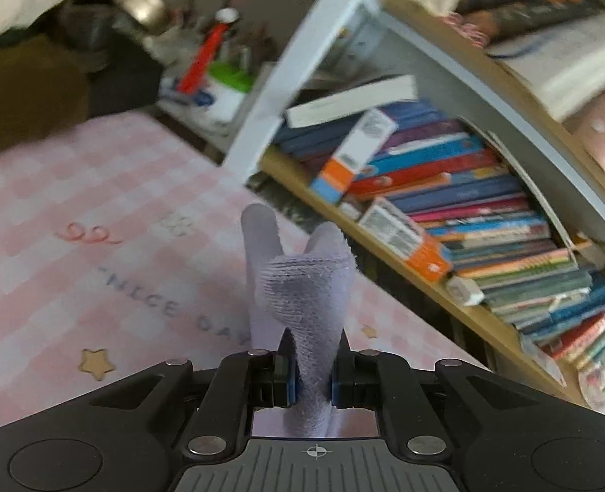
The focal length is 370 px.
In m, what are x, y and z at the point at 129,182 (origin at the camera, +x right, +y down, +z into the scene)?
(-0.189, -0.069, 0.377)

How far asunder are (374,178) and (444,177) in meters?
0.103

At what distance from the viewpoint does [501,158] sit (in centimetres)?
47.7

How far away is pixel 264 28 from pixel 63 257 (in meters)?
0.552

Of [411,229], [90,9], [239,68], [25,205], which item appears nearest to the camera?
[25,205]

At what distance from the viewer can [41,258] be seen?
0.246m

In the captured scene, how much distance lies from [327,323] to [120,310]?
0.663ft

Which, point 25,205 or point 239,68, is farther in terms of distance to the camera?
point 239,68

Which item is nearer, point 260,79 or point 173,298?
point 173,298

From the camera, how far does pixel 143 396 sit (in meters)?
0.078

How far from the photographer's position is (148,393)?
0.080 meters

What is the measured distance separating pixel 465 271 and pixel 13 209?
595mm

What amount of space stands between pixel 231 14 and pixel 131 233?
0.333m

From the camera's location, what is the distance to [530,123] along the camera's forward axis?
0.458 meters

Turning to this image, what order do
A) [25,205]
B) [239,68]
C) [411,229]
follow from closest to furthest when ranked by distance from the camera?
[25,205] < [411,229] < [239,68]

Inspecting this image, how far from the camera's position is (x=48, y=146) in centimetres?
33.7

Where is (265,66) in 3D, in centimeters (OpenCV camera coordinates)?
(-5.6, -26.4, 51.0)

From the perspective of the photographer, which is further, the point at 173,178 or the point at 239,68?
the point at 239,68

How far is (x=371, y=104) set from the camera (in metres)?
0.430

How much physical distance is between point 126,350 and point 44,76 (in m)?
0.303

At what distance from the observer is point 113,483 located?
0.152 feet

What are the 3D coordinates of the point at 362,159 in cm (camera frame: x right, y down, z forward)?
(7.9, -11.4, 48.2)

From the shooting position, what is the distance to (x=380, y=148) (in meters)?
0.519
